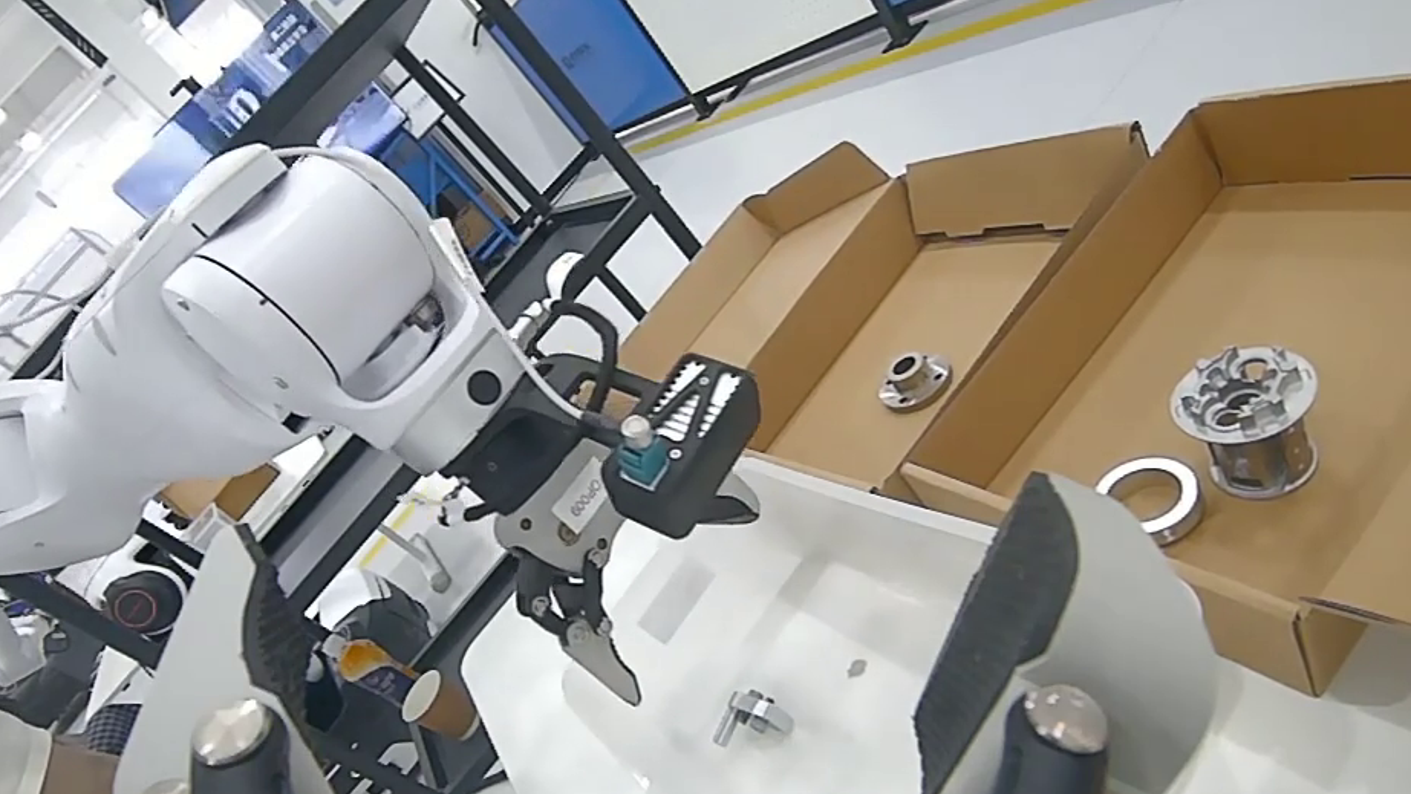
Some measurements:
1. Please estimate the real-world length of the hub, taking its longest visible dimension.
7.4 centimetres.
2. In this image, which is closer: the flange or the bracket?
The bracket.
